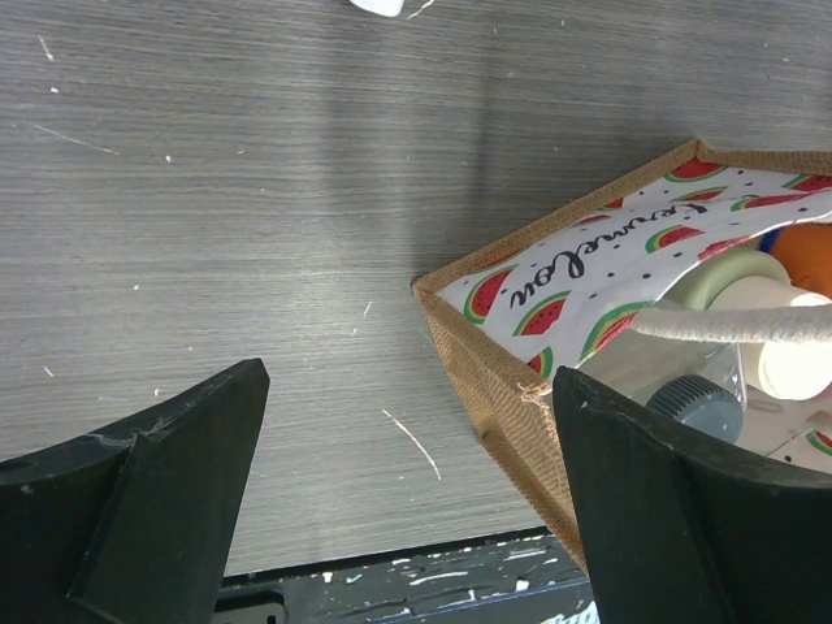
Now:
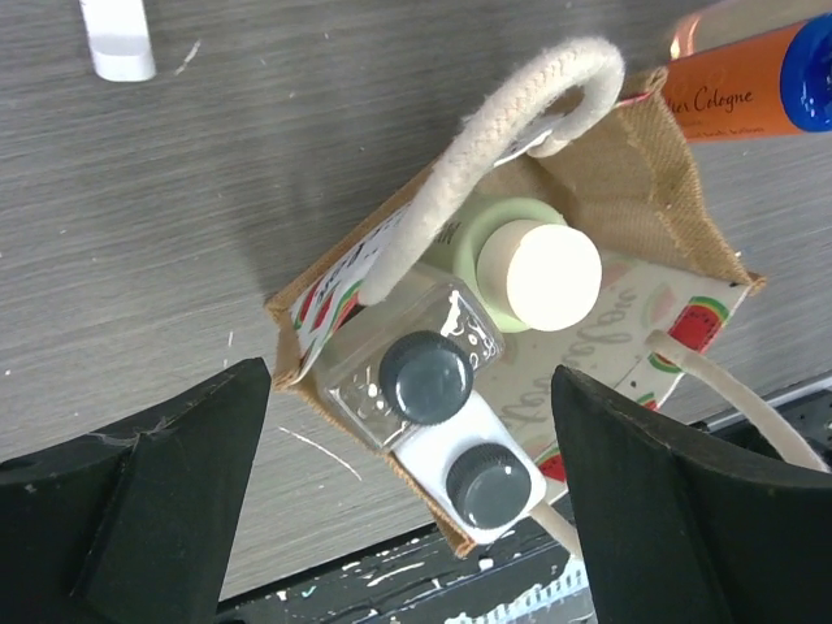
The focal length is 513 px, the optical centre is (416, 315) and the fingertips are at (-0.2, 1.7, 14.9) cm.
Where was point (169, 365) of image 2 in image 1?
[299, 321]
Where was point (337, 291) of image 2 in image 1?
[573, 303]
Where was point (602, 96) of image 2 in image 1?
out of view
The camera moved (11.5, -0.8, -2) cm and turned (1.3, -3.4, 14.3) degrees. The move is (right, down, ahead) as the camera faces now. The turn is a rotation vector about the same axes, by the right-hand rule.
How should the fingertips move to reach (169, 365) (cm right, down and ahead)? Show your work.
In image 1: (299, 321)
Lens distortion: small
Without the rotation = (299, 321) rotated by (-1.3, 3.4, -14.3) degrees = (337, 357)
Shift in x = 337 - 169 = 168 px
Pixels from centre = 337 - 416 = -79 px
Depth = (focal length * move right - pixels from centre * move ahead) / shift = (513 * 11.5 - (-79) * (-2)) / 168 = (5899.5 - 158) / 168 = 5741.5 / 168 = 34.2 cm
Right of the camera = (x - centre x) * depth / focal length = (169 - 416) * 34.2 / 513 = -16.5 cm
Down from the camera = (y - centre y) * depth / focal length = (365 - 315) * 34.2 / 513 = 3.3 cm
Offset = (right, down, depth) - fingertips = (-16.5, 3.3, 34.2) - (-0.2, 1.7, 14.9) = (-16.3, 1.6, 19.3) cm
Between the fingers? no
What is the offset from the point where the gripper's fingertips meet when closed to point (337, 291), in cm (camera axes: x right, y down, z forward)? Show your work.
In image 1: (573, 303)
Lens distortion: small
Without the rotation = (573, 303) rotated by (-1.3, 3.4, -14.3) degrees = (600, 271)
Shift in x = 600 - 337 = 263 px
Pixels from centre = 600 - 416 = 184 px
Depth = (focal length * move right - pixels from centre * move ahead) / shift = (513 * 11.5 - 184 * (-2)) / 263 = (5899.5 - (-368)) / 263 = 6267.5 / 263 = 23.8 cm
Right of the camera = (x - centre x) * depth / focal length = (337 - 416) * 23.8 / 513 = -3.7 cm
Down from the camera = (y - centre y) * depth / focal length = (291 - 315) * 23.8 / 513 = -1.1 cm
Offset = (right, down, depth) - fingertips = (-3.7, -1.1, 23.8) - (-0.2, 1.7, 14.9) = (-3.5, -2.8, 8.9) cm
Between the fingers? no
